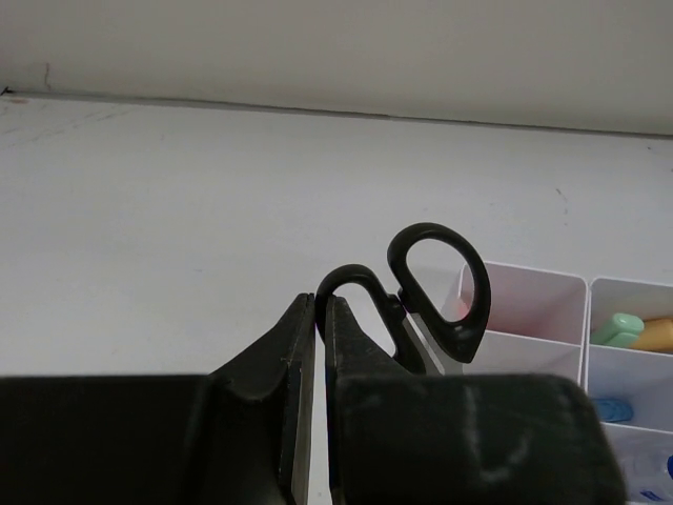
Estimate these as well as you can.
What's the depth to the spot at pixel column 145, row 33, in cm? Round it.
Around 55 cm

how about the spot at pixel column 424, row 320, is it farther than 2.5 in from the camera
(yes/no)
Yes

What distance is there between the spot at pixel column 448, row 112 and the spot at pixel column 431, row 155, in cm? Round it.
Around 10 cm

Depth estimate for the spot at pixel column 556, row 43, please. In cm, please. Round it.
Around 51 cm

